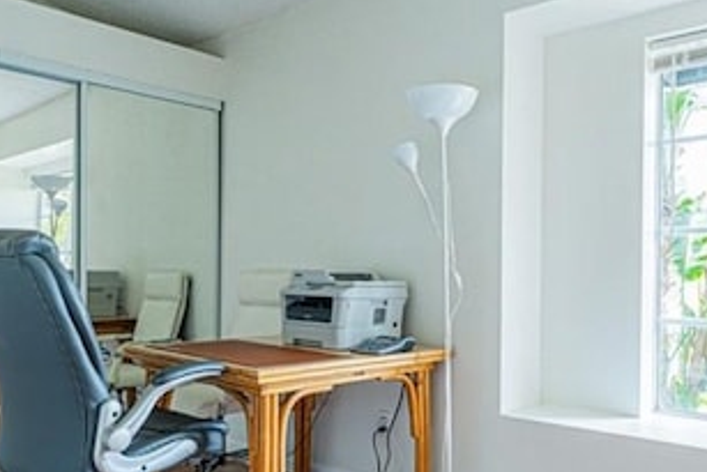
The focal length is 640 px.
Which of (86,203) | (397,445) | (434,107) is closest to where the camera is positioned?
(434,107)

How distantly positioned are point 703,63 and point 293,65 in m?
2.07

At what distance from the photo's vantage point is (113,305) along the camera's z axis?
3.68m

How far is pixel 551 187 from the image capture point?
276 centimetres

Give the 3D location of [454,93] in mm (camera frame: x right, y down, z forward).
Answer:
(392, -528, 2409)

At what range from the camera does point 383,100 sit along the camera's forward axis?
3.09 m

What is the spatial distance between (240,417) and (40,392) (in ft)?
5.93

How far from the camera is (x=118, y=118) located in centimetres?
370

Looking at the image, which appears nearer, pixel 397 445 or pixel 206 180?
pixel 397 445

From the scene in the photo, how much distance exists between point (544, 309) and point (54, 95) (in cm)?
268

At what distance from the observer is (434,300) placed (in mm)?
2857

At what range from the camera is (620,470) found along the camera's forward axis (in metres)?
2.19

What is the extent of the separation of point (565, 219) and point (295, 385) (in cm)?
135

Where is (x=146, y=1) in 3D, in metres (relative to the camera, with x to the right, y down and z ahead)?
(-1.15, -1.33, 3.91)

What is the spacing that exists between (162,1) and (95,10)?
0.53m

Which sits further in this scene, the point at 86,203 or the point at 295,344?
the point at 86,203

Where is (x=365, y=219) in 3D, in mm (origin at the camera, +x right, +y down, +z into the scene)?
(74, -71, 3165)

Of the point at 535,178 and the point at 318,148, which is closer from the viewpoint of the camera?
the point at 535,178

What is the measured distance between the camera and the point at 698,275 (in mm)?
2412

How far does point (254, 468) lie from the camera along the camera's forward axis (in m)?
2.16

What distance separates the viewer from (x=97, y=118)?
11.9 feet

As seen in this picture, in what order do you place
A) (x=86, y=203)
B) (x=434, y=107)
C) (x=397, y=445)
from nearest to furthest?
(x=434, y=107) → (x=397, y=445) → (x=86, y=203)

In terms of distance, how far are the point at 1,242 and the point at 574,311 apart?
208cm
